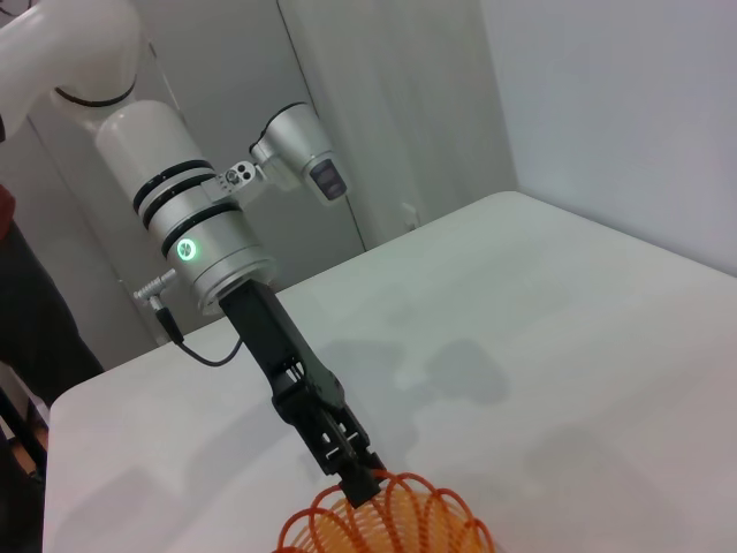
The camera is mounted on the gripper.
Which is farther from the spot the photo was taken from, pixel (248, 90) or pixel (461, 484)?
pixel (248, 90)
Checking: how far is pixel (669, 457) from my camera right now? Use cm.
46.7
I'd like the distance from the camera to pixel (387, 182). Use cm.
174.2
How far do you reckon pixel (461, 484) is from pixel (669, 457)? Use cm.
14.0
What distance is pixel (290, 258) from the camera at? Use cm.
213.7
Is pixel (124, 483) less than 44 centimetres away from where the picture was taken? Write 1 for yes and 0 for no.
0
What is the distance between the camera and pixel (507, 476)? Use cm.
49.0
